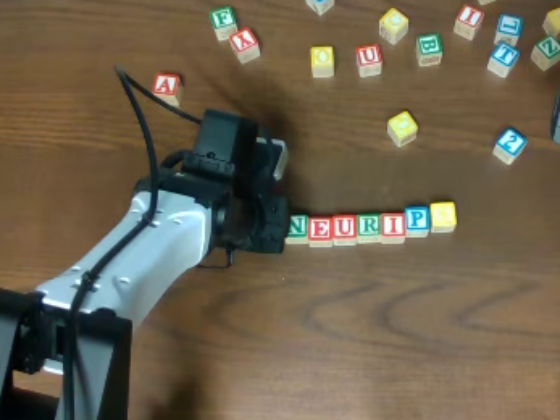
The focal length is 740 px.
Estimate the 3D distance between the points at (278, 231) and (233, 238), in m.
0.06
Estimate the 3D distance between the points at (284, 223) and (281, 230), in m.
0.008
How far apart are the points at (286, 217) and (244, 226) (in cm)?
6.1
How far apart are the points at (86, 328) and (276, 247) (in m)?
0.37
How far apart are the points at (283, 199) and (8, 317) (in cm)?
39.3
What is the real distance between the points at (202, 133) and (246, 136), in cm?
4.4
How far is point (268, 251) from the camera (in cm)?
80.2
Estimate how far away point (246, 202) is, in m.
0.76
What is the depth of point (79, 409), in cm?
43.4
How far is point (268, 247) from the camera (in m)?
0.80
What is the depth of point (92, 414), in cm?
43.3
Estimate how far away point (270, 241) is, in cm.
80.3
